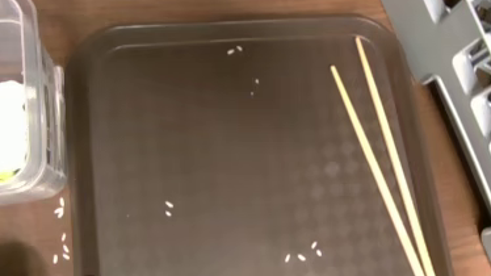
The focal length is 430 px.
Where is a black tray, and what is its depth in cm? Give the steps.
Pixel: (202, 139)
Edge pixels: (74, 213), (433, 197)
Span in the image = sqrt((433 - 74)^2 + (213 - 197)^2) = 359 px
True span: about 30.1 cm
Depth = focal length * true span / span in the image = 430 * 30.1 / 359 = 36.1 cm
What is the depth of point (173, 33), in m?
0.375
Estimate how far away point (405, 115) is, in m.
0.404
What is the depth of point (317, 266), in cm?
35.5
